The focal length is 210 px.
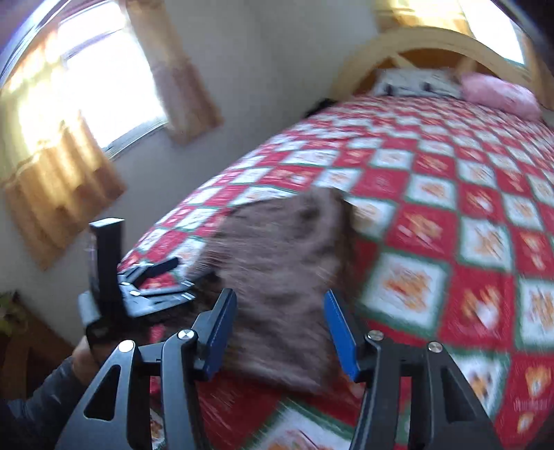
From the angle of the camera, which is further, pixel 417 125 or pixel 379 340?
pixel 417 125

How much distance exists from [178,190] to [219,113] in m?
0.63

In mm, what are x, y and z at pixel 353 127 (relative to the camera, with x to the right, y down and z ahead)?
(259, -383, 634)

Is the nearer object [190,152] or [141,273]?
[141,273]

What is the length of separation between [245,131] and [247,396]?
68.96 inches

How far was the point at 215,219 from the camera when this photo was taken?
0.42 metres

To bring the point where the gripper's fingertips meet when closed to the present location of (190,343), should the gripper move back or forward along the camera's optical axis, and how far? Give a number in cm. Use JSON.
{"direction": "back", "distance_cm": 6.0}

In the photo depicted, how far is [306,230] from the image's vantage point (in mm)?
249

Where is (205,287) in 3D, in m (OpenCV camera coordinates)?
(-0.084, 0.056, 0.227)

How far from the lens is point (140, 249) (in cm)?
46.6

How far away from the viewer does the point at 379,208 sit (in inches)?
11.10

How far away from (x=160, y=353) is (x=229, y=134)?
166.3cm

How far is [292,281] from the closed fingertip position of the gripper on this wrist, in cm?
7.3

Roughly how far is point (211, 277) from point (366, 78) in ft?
5.97

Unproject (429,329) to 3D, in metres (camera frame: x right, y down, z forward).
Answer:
(0.133, 0.081, 0.139)

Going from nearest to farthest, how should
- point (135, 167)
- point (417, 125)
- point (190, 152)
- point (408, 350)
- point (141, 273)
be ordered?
point (408, 350), point (141, 273), point (417, 125), point (135, 167), point (190, 152)

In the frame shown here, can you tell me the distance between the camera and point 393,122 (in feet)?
1.90

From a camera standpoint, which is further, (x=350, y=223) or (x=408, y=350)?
(x=350, y=223)

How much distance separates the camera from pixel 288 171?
0.49 meters

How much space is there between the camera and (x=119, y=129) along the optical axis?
0.96 m

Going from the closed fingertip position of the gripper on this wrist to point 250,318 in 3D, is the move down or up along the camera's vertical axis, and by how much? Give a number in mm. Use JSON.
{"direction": "down", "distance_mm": 40}

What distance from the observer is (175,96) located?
3.267ft

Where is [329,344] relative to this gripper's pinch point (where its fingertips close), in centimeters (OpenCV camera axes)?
(3.7, 4.2, 1.2)

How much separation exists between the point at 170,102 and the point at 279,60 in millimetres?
1234

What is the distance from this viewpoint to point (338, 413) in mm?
118

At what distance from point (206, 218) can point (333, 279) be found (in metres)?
0.33

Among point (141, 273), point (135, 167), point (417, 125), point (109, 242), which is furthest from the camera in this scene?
point (135, 167)
